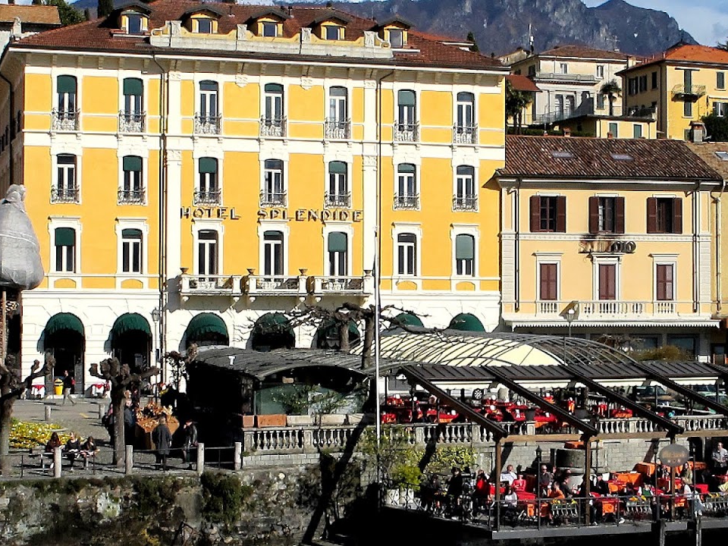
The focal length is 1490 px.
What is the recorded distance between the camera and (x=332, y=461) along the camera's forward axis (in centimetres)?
3686

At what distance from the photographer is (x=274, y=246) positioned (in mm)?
57645

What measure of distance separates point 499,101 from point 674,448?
2962cm

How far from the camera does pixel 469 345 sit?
41.2 m

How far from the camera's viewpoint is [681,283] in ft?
203

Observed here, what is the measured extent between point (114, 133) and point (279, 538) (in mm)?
24288

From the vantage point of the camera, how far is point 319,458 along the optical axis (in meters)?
36.9

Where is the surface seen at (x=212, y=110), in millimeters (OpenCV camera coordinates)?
(-5803, -6240, 57144)

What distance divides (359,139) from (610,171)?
10765 mm

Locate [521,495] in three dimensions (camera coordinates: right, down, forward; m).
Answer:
(3.53, 4.99, 33.30)

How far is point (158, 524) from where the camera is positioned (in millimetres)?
34535

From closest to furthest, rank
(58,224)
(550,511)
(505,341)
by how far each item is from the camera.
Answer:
(550,511), (505,341), (58,224)

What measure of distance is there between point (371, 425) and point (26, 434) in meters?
9.08

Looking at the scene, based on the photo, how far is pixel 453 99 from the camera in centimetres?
5946

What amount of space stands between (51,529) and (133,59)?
86.0ft

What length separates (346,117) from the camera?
2304 inches

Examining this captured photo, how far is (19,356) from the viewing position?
180 ft

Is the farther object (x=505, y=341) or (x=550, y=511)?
(x=505, y=341)

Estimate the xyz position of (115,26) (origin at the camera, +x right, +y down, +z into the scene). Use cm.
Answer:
(-971, -965, 5829)

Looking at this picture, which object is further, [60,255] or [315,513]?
[60,255]

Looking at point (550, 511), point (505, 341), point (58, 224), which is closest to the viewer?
point (550, 511)

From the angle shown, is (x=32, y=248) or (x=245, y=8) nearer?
(x=32, y=248)

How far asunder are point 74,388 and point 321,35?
16702 mm
